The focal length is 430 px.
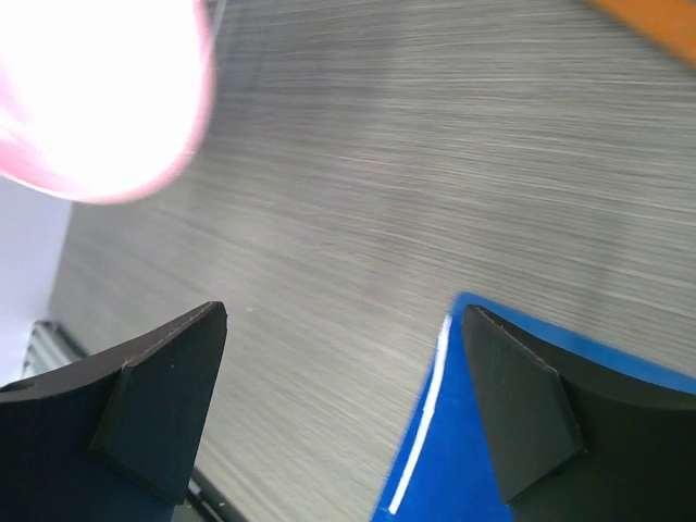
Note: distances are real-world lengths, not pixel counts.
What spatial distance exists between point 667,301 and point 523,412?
17.1cm

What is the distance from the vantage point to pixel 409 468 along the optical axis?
0.29 metres

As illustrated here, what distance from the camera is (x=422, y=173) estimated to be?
1.012 ft

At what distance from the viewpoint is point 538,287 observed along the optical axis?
0.25 meters

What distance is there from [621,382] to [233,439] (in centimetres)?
38.4

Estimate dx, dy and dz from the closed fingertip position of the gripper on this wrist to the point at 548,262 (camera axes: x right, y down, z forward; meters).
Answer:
(0.121, -0.017, 0.102)

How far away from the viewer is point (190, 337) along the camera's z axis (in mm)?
117

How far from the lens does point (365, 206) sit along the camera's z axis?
0.34m

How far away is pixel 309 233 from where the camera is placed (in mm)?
368

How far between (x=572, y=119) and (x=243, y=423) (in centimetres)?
35.7

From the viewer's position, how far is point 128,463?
3.35 inches

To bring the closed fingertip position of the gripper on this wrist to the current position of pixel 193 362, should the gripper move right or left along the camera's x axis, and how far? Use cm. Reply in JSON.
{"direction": "left", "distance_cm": 4.1}

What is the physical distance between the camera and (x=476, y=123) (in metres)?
0.29

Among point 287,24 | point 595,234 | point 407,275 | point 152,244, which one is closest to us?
point 595,234

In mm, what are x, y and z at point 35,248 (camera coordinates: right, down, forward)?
(-504, -19, 675)

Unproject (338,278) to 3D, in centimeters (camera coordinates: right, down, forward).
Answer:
(-0.9, 1.5, 34.4)

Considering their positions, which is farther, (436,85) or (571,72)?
(436,85)

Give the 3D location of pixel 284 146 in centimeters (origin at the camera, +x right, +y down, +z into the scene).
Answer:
(-6.1, -10.7, 39.8)

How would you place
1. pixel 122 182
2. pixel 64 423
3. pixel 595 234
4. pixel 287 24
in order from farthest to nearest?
pixel 287 24 > pixel 122 182 > pixel 595 234 > pixel 64 423

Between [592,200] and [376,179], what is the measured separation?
0.495 feet

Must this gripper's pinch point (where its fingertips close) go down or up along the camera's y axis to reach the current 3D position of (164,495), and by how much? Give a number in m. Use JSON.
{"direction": "down", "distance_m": 0.039}

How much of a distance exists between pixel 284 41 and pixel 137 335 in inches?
14.87

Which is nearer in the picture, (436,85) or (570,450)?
(570,450)

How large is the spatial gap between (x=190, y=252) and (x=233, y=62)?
213 mm

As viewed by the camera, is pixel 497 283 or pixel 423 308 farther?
pixel 423 308

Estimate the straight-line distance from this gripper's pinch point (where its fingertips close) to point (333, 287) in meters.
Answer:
0.20

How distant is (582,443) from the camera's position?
0.07 m
